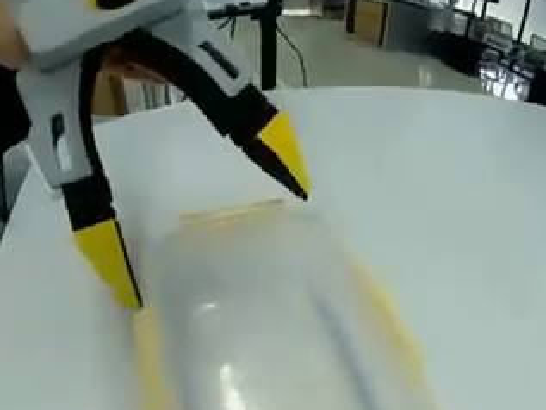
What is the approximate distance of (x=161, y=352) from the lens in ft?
0.689

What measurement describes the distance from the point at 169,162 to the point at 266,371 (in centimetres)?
26.9

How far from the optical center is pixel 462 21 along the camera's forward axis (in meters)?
3.986

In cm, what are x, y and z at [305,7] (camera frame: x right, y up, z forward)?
(45.7, 320.8, 518.7)

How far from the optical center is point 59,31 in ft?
0.404

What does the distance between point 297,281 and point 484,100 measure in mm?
678

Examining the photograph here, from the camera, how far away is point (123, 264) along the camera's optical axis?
0.156 m

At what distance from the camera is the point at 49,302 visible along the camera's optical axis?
242mm

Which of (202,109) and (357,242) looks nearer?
(202,109)

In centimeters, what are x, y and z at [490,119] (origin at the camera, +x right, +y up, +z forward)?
(39.2, 18.1, 57.9)

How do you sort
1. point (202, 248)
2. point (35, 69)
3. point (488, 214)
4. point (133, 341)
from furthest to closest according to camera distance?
point (488, 214) > point (202, 248) > point (133, 341) > point (35, 69)

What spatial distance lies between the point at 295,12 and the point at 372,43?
1.579 meters

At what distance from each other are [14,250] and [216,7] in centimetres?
48.9

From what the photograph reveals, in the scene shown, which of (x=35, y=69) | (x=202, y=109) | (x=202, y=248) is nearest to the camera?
(x=35, y=69)

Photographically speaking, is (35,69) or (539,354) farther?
(539,354)

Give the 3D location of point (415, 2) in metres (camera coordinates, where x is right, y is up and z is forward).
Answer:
(1.859, 2.949, 4.223)

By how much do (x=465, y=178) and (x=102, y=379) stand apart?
417 mm

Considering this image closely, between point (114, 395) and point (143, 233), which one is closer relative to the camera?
point (114, 395)

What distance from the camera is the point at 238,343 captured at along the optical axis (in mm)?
216

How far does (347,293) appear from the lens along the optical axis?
0.249 m

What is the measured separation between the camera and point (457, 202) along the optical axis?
34.8 cm

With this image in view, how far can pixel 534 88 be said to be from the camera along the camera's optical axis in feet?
9.776

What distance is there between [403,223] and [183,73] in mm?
232
